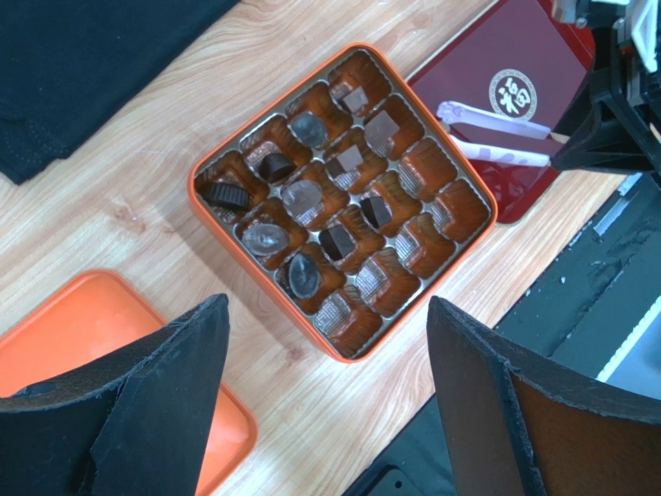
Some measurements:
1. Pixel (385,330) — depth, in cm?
33.5
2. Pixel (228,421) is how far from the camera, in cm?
34.9
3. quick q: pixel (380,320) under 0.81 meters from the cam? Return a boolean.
True
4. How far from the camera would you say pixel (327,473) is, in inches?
14.6
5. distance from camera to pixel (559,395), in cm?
7.0
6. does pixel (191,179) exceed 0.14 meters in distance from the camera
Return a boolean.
True
